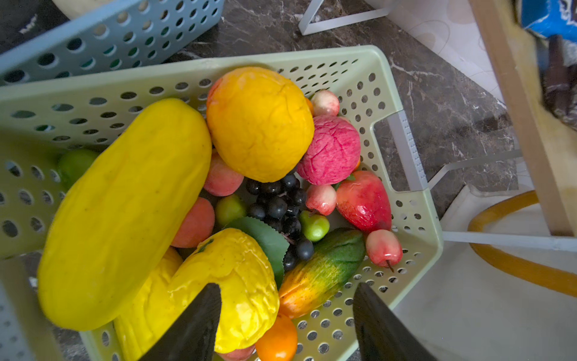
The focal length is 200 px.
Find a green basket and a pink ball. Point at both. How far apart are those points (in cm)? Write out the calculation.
Green basket: pixel (61, 114), depth ~ 10.8 cm
Pink ball: pixel (329, 161), depth ~ 18.4 cm
Offset in the image plane ~ 16.2 cm
Depth offset = 18.4 - 10.8 = 7.6 cm
Total distance = sqrt(offset in the image plane**2 + depth offset**2) = sqrt(16.2**2 + 7.6**2) = 17.9 cm
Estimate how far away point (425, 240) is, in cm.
21.7
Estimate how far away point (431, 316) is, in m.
0.241
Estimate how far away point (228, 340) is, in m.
0.117
